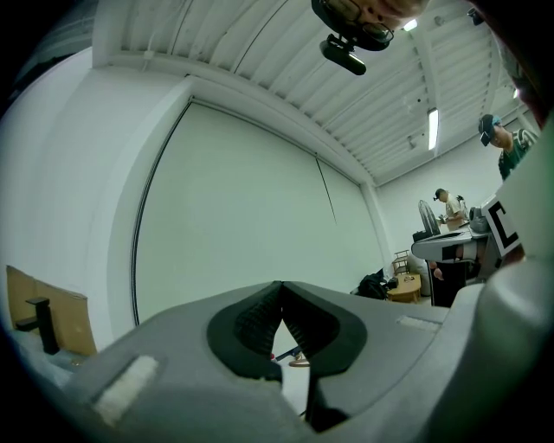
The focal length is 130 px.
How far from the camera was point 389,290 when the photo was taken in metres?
1.34

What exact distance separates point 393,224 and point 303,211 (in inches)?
120.04

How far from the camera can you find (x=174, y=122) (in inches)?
27.07

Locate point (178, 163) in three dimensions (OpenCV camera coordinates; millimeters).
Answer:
(-614, -342, 660)

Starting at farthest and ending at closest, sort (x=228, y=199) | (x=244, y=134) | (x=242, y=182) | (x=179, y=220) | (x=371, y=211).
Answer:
(x=371, y=211)
(x=244, y=134)
(x=242, y=182)
(x=228, y=199)
(x=179, y=220)

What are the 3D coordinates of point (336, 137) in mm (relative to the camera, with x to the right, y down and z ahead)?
(980, -1377, 1876)

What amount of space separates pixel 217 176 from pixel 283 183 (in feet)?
1.88

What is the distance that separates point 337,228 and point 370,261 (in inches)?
43.32

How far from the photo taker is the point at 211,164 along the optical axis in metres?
0.80

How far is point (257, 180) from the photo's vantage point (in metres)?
0.99

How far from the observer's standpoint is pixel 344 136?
1845mm

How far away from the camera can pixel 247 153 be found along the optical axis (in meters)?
1.02

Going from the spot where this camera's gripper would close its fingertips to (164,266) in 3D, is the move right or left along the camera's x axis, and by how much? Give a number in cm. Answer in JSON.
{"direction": "left", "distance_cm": 53.8}

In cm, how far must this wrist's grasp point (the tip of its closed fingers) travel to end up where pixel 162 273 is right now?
68.0

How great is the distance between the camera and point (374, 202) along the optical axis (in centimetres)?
256.1

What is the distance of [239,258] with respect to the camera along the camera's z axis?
71.2 cm

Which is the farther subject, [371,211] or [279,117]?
[371,211]

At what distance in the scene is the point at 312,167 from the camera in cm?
161.6

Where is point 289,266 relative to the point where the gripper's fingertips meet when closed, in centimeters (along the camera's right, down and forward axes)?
(7.5, 28.2, 78.4)

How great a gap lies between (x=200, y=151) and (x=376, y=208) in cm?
327.2

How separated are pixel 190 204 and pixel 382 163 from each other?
12.171 feet

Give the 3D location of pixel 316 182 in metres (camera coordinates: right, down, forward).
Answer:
(0.469, -0.439, 1.524)

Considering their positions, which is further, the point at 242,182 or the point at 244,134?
the point at 244,134

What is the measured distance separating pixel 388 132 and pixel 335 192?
166.3 cm

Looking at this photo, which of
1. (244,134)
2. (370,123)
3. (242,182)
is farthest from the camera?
(370,123)

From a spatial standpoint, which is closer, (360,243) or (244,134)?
(244,134)

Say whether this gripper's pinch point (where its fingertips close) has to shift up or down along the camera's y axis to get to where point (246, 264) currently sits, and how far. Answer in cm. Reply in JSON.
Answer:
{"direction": "down", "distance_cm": 21.1}
